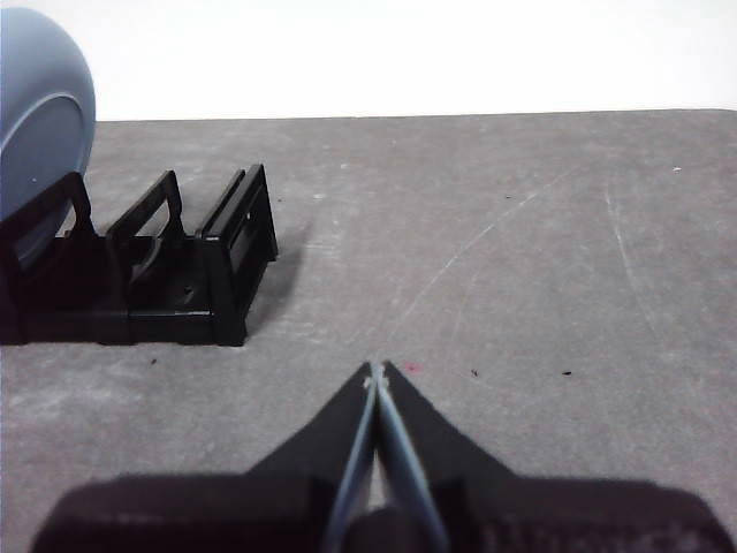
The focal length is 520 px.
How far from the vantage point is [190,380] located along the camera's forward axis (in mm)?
307

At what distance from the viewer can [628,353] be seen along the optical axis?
12.36 inches

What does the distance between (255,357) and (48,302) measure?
0.501 ft

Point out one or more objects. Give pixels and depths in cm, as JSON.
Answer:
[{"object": "blue plate", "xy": [40, 110], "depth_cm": 30.5}]

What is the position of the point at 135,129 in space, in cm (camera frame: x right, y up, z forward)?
(-33.8, 20.3, 72.8)

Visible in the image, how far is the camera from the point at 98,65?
2.424ft

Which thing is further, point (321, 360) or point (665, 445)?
point (321, 360)

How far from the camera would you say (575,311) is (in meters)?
0.349

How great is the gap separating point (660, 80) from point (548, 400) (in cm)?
62.6

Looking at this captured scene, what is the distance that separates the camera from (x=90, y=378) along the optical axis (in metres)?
0.311

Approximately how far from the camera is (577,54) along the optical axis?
0.707m

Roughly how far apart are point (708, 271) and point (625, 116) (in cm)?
40.3

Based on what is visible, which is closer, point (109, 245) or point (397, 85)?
point (109, 245)

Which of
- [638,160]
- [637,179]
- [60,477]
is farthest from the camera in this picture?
[638,160]

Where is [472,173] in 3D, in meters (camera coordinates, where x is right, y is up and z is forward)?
(0.102, 0.110, 0.559)

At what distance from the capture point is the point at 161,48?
72.5cm

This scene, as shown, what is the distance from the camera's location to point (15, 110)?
28.1 cm

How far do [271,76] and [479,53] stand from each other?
0.292 m
